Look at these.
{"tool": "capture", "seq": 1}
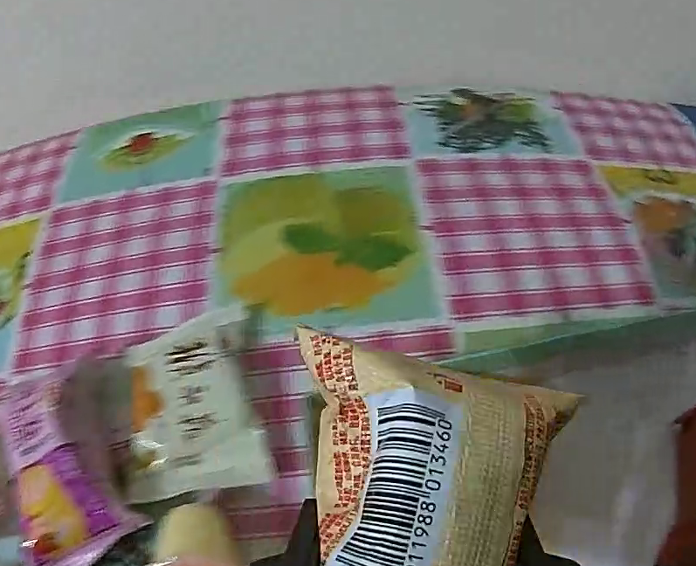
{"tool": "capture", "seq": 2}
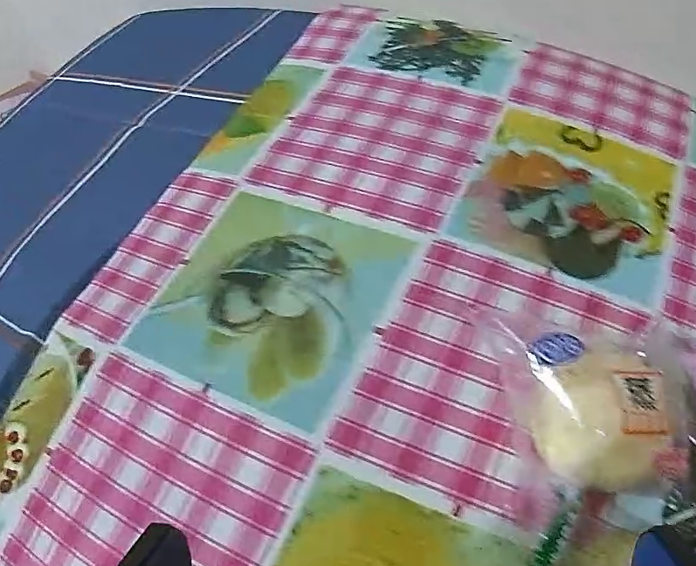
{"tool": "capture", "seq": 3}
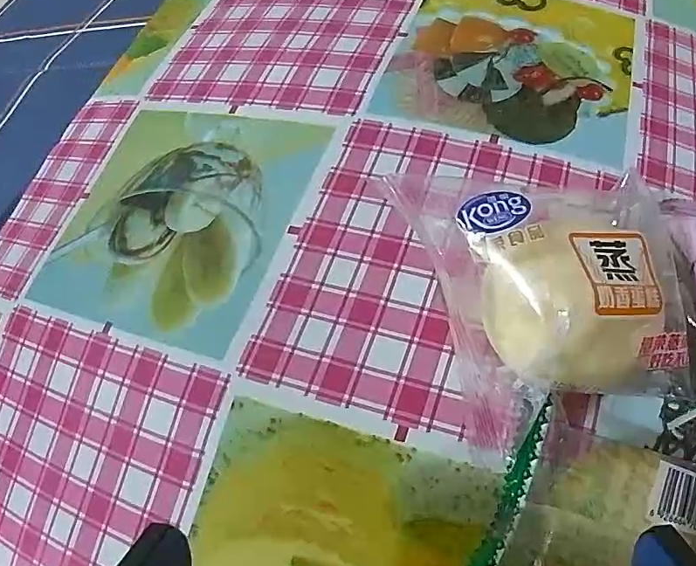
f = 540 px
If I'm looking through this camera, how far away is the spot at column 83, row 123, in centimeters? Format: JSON {"value_cm": 28}
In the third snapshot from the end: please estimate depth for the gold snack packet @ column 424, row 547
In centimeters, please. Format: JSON {"value_cm": 8}
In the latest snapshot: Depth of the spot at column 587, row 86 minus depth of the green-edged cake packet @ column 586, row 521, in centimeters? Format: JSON {"value_cm": 10}
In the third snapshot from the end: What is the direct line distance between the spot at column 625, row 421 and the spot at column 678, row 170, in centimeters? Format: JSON {"value_cm": 23}
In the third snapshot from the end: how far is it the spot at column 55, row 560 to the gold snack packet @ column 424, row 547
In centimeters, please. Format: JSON {"value_cm": 18}
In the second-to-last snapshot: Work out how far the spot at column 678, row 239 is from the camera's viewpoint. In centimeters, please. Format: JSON {"value_cm": 26}
